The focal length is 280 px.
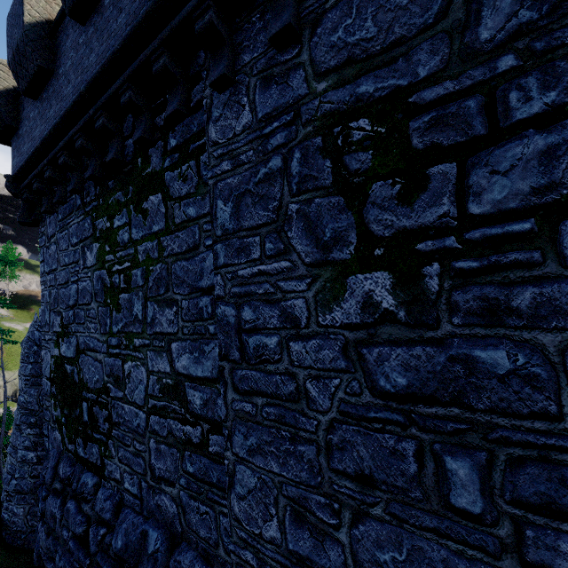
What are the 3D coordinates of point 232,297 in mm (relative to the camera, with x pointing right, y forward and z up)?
(-669, 3723, -180)

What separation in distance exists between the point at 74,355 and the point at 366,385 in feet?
23.9

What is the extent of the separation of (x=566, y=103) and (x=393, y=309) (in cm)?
181

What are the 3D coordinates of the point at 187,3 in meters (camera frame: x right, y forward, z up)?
(-1.25, 3.69, 3.65)

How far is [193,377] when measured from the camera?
13.8ft

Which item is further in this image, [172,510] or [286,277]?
[172,510]

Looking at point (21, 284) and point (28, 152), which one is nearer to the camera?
point (28, 152)

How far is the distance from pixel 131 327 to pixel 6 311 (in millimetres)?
74015

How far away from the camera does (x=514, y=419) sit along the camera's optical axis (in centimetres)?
204

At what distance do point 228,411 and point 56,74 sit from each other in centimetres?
803

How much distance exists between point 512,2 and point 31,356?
41.0 feet

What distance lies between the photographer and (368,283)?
2.67 meters

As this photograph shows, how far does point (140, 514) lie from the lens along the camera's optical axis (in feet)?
16.5

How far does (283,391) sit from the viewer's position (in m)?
3.24

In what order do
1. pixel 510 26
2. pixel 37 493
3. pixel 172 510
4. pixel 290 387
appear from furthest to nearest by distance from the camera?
pixel 37 493 > pixel 172 510 > pixel 290 387 > pixel 510 26

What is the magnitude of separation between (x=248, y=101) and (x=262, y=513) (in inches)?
199

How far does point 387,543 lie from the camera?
2.56 m

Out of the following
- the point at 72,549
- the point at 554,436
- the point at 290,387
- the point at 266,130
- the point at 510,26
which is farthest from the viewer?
the point at 72,549

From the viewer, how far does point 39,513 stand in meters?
7.53

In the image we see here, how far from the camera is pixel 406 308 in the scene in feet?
8.13

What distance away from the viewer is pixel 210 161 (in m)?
3.99

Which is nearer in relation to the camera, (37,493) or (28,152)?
(28,152)

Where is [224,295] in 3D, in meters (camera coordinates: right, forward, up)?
(-0.81, 3.82, -0.15)
